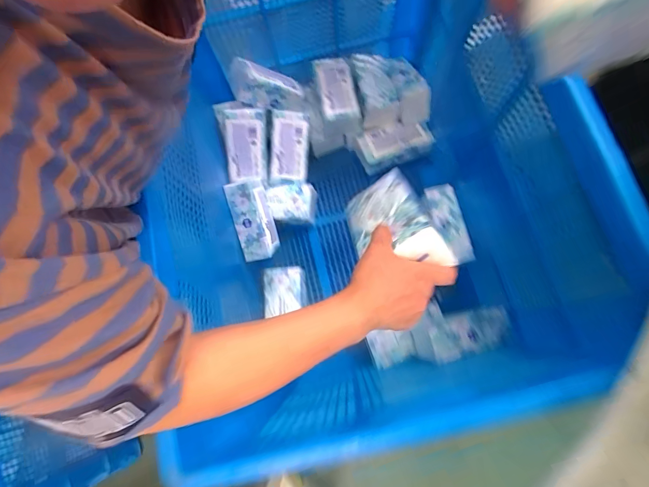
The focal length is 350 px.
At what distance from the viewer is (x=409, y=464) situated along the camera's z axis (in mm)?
1060

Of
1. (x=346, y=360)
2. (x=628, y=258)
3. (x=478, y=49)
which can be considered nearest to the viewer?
(x=628, y=258)

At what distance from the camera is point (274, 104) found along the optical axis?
2.648 feet

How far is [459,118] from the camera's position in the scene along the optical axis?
67.5 cm

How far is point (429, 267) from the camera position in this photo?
37.1cm

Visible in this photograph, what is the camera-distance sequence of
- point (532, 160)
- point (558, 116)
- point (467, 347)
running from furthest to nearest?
point (467, 347), point (532, 160), point (558, 116)

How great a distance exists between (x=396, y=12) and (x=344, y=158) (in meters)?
0.332

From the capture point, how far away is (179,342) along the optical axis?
0.258 m

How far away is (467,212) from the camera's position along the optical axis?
0.751 m

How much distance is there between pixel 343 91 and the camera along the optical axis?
811 millimetres

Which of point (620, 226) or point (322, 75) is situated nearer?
point (620, 226)

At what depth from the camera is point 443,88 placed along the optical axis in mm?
701

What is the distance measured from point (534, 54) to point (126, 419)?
0.550 m

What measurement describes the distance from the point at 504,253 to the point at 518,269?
4.2cm

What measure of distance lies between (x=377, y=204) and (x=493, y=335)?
41.6 centimetres

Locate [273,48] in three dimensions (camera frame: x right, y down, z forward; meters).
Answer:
(-0.111, -0.429, 0.770)

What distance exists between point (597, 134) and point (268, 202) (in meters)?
0.617

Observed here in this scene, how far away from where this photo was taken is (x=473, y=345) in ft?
2.162

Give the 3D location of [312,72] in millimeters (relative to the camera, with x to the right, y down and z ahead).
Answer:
(-28, -413, 846)

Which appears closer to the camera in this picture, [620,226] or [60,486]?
[620,226]

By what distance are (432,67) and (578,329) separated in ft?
1.819

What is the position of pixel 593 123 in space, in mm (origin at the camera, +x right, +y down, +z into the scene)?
(294, -132, 384)

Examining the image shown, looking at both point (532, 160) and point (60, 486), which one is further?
point (60, 486)
